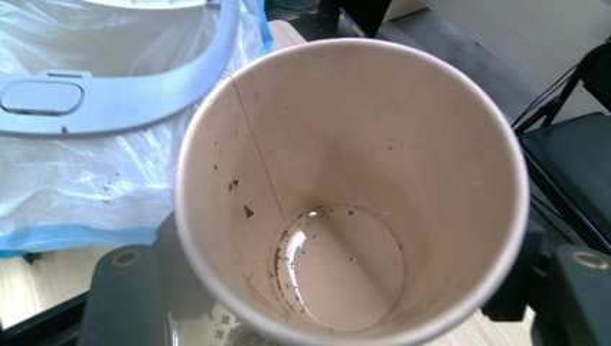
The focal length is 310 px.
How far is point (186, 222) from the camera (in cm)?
6.4
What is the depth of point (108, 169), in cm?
18.4
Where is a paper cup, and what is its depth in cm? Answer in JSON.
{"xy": [353, 188], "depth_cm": 15.2}
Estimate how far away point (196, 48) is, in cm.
32.5
